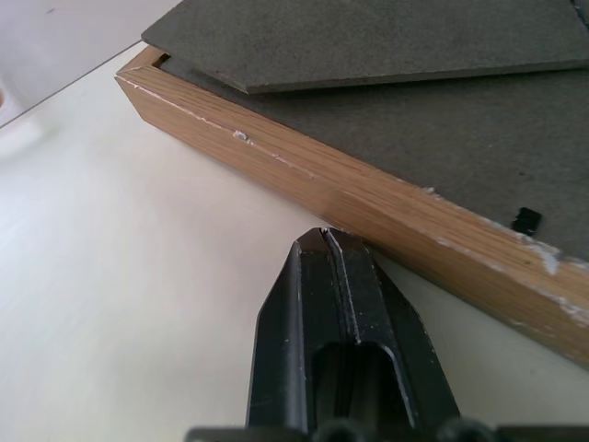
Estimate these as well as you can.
Quick one: depth of pixel (45, 133)?
About 15.1 cm.
Distance of pixel (265, 151) from the lens?
The depth is 8.9 cm.
between pixel (453, 23) and pixel (357, 401) which is further from camera
Pixel (453, 23), I'd say.
Tell me: pixel (190, 183) or pixel (299, 47), which is nearer the camera?
It's pixel (299, 47).
Pixel (380, 71) — depth?
Its depth is about 9.2 cm.
